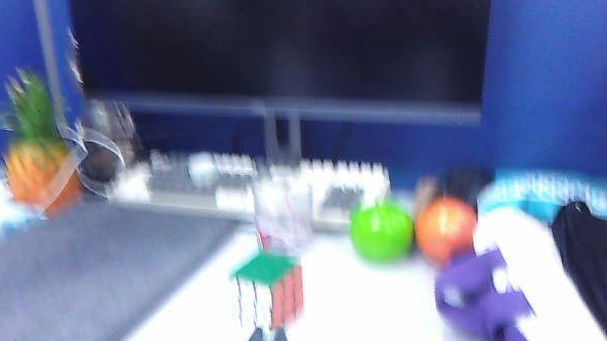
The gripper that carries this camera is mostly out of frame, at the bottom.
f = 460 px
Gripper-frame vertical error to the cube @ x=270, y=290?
Down 25.3cm.
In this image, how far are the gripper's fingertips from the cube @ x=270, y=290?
35.0cm.
